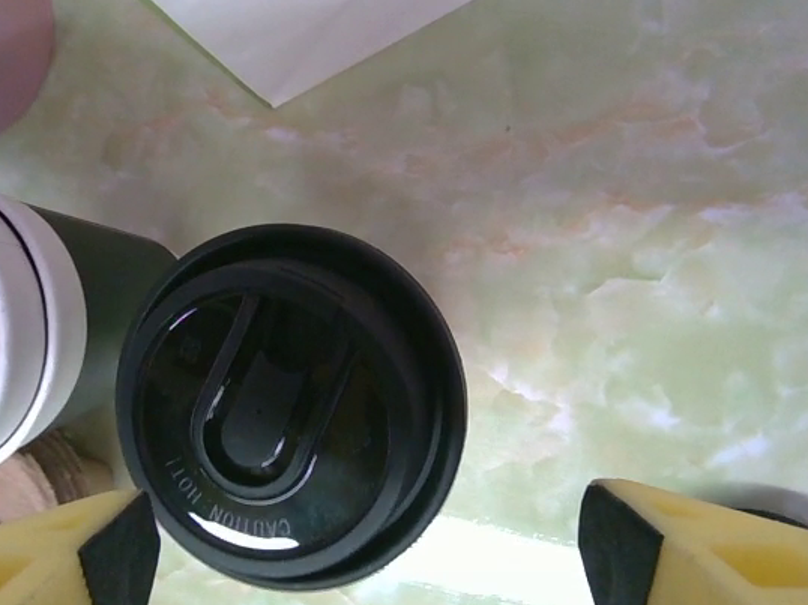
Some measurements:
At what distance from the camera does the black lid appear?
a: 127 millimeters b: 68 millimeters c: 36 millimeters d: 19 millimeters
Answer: a
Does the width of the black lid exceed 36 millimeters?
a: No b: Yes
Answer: b
